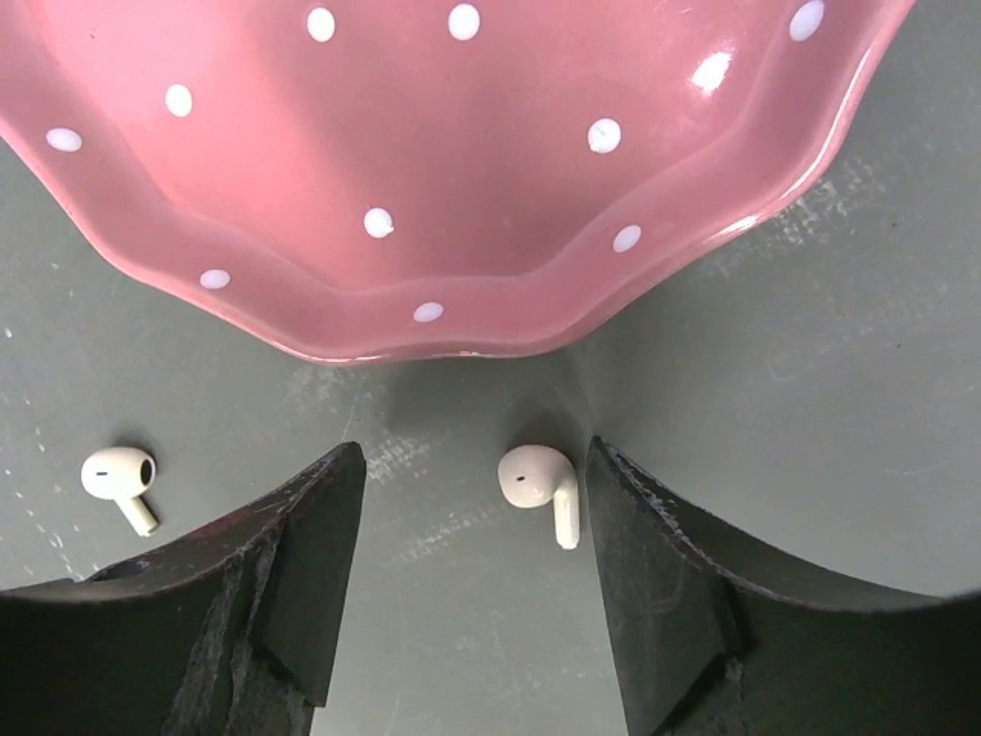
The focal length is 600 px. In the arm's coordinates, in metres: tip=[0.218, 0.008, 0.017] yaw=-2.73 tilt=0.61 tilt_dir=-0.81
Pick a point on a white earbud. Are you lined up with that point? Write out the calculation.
White earbud: at (537, 476)
Where the gripper would land if lowered vertically: (482, 442)
Error right in the image: about 0.016 m
Error up in the image: about -0.003 m
Image right, in the arm's axes = (cos(yaw), sin(yaw)) = (cos(-2.73), sin(-2.73)) = (-0.916, -0.400)
Image up, in the arm's axes = (-sin(yaw), cos(yaw)) = (0.400, -0.916)
Move = error right * image right + error up * image up = 0.016 * (-0.916, -0.400) + (-0.003) * (0.400, -0.916) = (-0.016, -0.004) m
Goal = tip + move = (0.218, 0.008) + (-0.016, -0.004) = (0.202, 0.004) m
Length of the move = sqrt((-0.016)^2 + (-0.004)^2) = 0.016 m
Lined up (within 0.02 m)? 0.016 < 0.02, so yes
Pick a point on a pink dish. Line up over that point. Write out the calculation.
Pink dish: at (365, 180)
Where the gripper would land if lowered vertically: (482, 442)
Error right in the image: about -0.023 m
Error up in the image: about 0.065 m
Image right, in the arm's axes = (cos(yaw), sin(yaw)) = (cos(-2.73), sin(-2.73)) = (-0.916, -0.400)
Image up, in the arm's axes = (-sin(yaw), cos(yaw)) = (0.400, -0.916)
Move = error right * image right + error up * image up = -0.023 * (-0.916, -0.400) + 0.065 * (0.400, -0.916) = (0.047, -0.050) m
Goal = tip + move = (0.218, 0.008) + (0.047, -0.050) = (0.265, -0.042) m
Length of the move = sqrt(0.047^2 + (-0.050)^2) = 0.069 m
Lined up before moving (within 0.02 m)? 0.069 >= 0.02, so no
